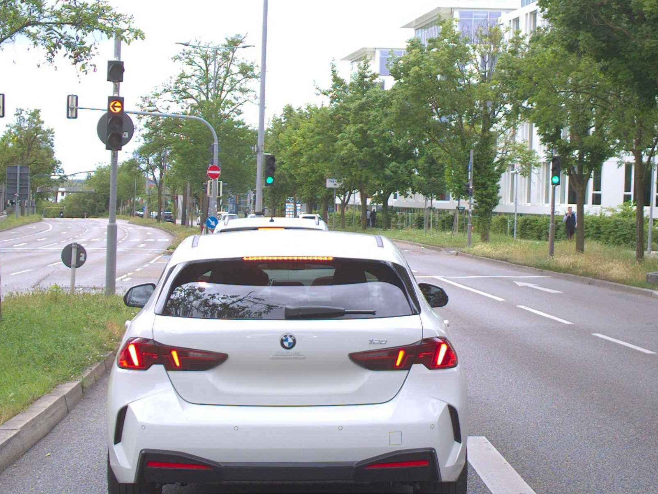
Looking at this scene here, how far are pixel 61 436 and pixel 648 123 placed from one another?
31665 mm

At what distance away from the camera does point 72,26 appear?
1574 cm

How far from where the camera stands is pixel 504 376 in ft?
46.8

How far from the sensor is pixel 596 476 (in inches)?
341

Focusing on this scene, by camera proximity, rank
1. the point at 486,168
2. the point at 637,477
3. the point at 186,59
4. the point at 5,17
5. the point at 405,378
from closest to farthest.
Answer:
the point at 405,378 → the point at 637,477 → the point at 5,17 → the point at 486,168 → the point at 186,59

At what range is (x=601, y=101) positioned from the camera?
3976cm

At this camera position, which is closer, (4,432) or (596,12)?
(4,432)

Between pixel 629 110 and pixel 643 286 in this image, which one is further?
pixel 629 110

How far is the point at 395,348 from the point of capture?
650cm

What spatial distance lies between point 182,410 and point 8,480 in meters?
2.22

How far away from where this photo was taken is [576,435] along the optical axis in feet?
34.0

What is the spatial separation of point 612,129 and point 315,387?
3839 centimetres

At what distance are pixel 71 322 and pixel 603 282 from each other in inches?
771

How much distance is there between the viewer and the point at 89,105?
5820 centimetres

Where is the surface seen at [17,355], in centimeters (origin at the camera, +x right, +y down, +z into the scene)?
(-283, 98, 1280)

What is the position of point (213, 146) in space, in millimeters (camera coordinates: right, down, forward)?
(-5276, -4560, 64464)

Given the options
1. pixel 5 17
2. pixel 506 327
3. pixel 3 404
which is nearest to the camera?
pixel 3 404

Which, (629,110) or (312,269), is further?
(629,110)

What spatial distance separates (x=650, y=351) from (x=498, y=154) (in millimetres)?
48484

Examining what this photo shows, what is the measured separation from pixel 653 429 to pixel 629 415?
0.77m

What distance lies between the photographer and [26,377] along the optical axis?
1126cm

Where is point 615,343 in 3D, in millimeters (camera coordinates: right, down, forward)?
(3669, 1231, 18115)

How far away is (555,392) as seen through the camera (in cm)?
1289
